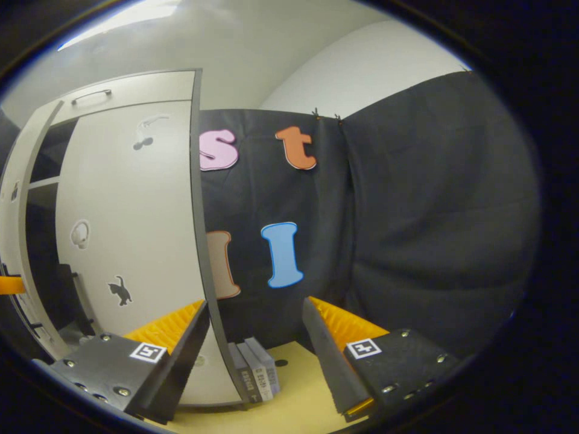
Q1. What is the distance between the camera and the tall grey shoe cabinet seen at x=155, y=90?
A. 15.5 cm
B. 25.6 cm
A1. B

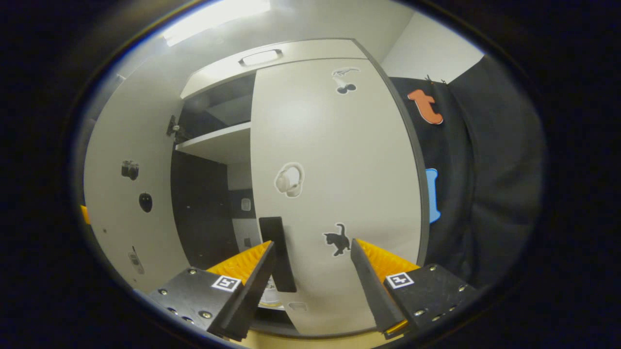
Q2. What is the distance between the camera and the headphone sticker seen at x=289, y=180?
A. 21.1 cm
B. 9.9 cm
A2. A

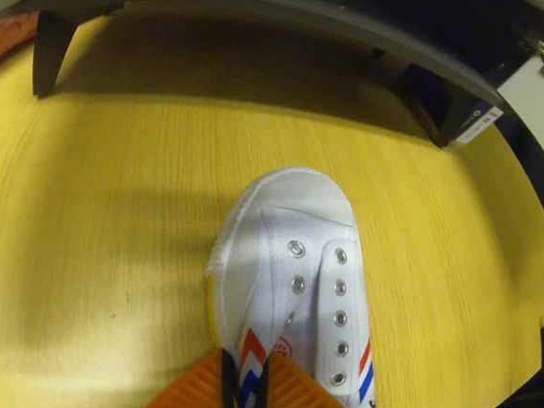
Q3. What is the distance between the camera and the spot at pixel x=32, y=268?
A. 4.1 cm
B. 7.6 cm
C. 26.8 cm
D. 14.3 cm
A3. D

